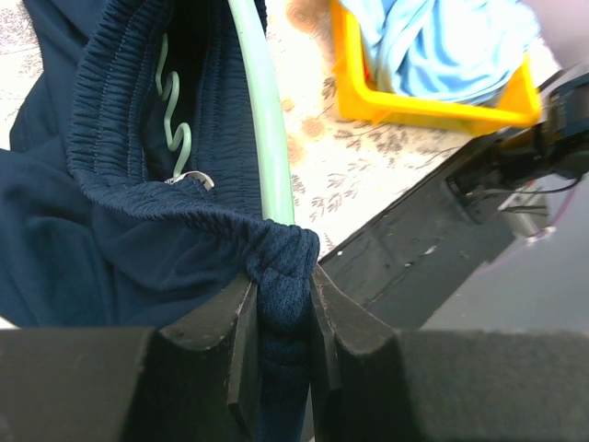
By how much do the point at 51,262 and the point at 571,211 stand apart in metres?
0.626

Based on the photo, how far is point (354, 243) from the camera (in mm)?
377

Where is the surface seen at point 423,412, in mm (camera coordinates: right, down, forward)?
(11, 15, 29)

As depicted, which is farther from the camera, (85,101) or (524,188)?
(524,188)

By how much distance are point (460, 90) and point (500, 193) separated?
0.153 m

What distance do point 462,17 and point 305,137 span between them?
219 millimetres

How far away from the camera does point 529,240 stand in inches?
18.22

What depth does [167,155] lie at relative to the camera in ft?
0.746

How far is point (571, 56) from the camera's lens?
0.589 metres

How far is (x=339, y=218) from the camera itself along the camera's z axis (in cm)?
37.7

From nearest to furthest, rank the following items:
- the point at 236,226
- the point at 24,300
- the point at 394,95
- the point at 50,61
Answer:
the point at 236,226, the point at 24,300, the point at 50,61, the point at 394,95

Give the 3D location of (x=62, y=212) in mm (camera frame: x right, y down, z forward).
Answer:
(-170, -9, 270)

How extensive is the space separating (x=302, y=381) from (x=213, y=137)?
0.514 feet

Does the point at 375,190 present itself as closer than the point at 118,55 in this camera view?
No

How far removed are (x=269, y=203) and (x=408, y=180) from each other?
332mm

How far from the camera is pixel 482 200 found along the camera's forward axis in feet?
1.469

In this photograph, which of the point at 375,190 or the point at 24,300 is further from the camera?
the point at 375,190

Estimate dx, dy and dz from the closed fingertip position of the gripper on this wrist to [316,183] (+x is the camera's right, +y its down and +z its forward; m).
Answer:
(0.031, -0.060, 0.227)

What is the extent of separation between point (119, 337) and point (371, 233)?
1.211 ft

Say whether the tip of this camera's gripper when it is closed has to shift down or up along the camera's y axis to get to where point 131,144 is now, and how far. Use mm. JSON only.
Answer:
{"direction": "up", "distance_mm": 63}

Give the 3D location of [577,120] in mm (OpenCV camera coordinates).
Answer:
(282, -101, 346)

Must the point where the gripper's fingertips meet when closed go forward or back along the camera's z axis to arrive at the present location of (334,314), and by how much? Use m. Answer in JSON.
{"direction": "back", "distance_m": 0.062}

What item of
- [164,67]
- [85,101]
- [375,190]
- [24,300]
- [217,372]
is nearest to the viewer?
[217,372]

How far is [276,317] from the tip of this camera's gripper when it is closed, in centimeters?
4.3

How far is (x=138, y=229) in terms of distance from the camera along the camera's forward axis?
23.6cm

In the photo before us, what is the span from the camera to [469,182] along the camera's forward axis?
0.442m

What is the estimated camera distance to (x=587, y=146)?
1.135ft
